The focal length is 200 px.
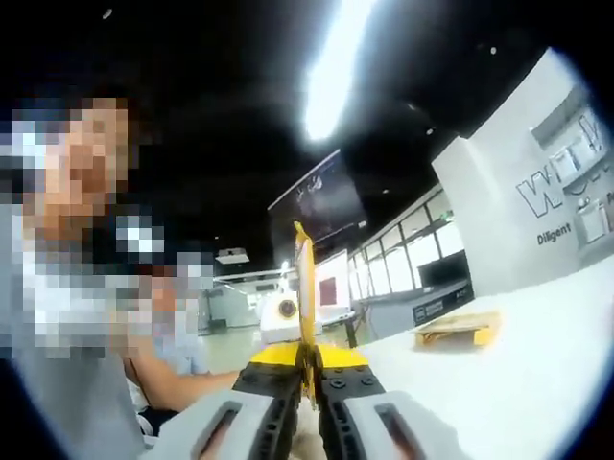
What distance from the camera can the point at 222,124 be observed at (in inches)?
68.93

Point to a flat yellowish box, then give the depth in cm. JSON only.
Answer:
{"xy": [459, 329], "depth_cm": 36.1}

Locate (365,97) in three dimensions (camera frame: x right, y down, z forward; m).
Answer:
(0.603, -1.650, 1.674)

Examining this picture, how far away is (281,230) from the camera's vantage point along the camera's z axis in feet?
3.41

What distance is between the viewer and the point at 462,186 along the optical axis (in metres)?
2.04

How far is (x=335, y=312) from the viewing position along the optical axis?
77.3 centimetres

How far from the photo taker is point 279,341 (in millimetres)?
233

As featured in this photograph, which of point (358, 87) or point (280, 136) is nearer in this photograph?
point (358, 87)

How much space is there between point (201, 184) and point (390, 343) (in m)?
2.90

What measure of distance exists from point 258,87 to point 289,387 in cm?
219.2

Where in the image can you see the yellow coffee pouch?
[305,287]

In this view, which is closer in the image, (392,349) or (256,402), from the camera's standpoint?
(256,402)

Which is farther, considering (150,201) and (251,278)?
(251,278)

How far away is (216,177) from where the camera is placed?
2466mm

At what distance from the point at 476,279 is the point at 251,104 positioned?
132.63 inches

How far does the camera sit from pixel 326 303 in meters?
0.88

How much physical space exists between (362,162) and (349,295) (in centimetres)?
246.4

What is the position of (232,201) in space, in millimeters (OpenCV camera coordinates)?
(-1214, -760, 2998)

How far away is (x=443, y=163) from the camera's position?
7.457 ft
